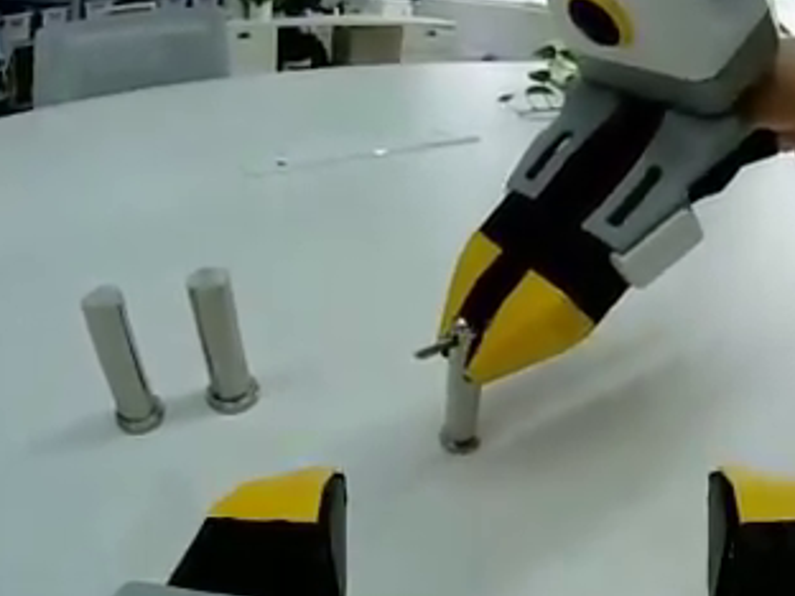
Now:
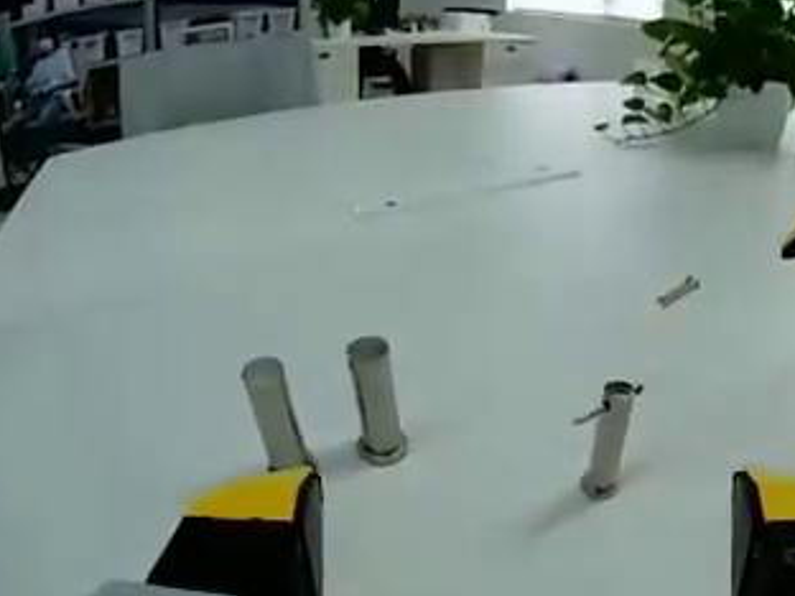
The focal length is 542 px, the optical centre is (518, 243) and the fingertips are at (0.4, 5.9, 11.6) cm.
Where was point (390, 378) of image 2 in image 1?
[235, 320]
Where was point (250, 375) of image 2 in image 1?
[90, 303]
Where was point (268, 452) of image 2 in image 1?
[115, 397]
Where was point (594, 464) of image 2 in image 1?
[452, 416]
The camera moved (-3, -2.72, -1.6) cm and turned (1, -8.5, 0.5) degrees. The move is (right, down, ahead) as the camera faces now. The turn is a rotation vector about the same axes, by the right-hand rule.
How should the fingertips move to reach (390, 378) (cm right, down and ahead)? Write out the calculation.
Same point in image 1: (235, 320)
Lens distortion: too large to triangulate
Depth ≈ 23.9 cm
Right of the camera ≈ -5.9 cm
Down from the camera ≈ 6.2 cm
Offset = (right, down, depth) - fingertips = (-5.9, 6.2, 23.9) - (0.4, 5.9, 11.6) = (-6.3, 0.3, 12.3) cm
Between the fingers? no
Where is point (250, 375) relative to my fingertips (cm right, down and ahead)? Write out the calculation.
Same point in image 1: (90, 303)
Lens distortion: large, but it has little effect on this depth
With the camera's turn undone = (90, 303) rotated by (-1, 8.5, -0.5) degrees = (207, 309)
Disparity in y = 309 - 375 = -66 px
Pixels from centre = 309 - 243 = 66 px
Depth = (focal length · move down - pixels from centre · move ahead) / disparity = (542 · (-2.72) - 66 · (-1.6)) / (-66) = (-1474.24 - (-105.6)) / (-66) = -1368.64 / (-66) = 20.7 cm
Right of the camera ≈ -11.5 cm
Down from the camera ≈ 5.7 cm
Offset = (right, down, depth) - fingertips = (-11.5, 5.7, 20.7) - (0.4, 5.9, 11.6) = (-11.9, -0.2, 9.1) cm
Between the fingers? no
